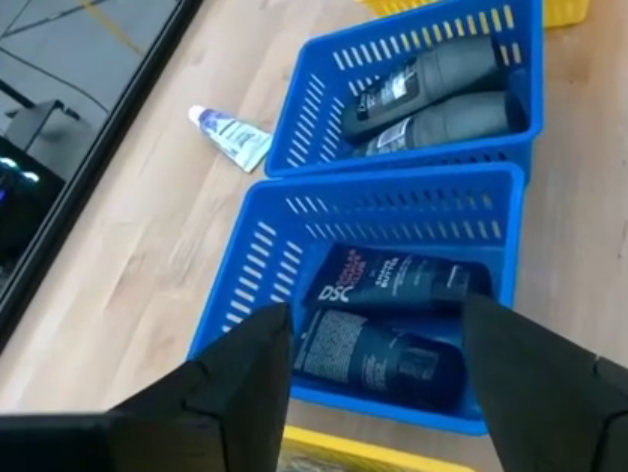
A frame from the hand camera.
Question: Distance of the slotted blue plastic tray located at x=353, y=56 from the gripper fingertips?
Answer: ~25.2 cm

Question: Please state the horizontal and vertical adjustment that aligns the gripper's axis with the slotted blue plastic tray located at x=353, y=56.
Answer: right by 0.5 cm and up by 5.2 cm

